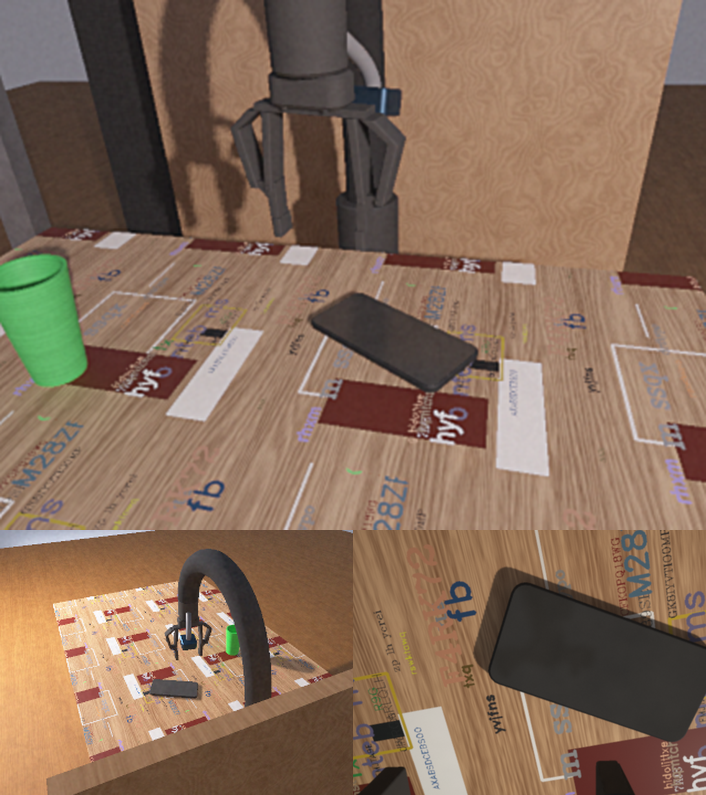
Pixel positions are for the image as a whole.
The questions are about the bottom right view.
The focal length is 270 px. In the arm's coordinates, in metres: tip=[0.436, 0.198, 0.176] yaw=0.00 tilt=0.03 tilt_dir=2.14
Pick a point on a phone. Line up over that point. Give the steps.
Phone: pixel (601, 663)
Going straight down, the gripper lands at: (531, 694)
Error right in the picture ≈ 0.051 m
Error up in the picture ≈ 0.024 m
Picture right, in the arm's axes = (cos(yaw), sin(yaw)) = (cos(0.00), sin(0.00)) = (1.000, 0.000)
Picture up, in the arm's axes = (-sin(yaw), cos(yaw)) = (0.000, 1.000)
Move = error right × picture right + error up × picture up = 0.051 × (1.000, 0.000) + 0.024 × (0.000, 1.000) = (0.051, 0.024) m
New position = tip + move = (0.436, 0.198) + (0.051, 0.024) = (0.487, 0.222) m
Distance to move = √(0.051² + 0.024²) = 0.056 m
Lined up already (within 0.02 m)? 0.056 ≥ 0.02, so no
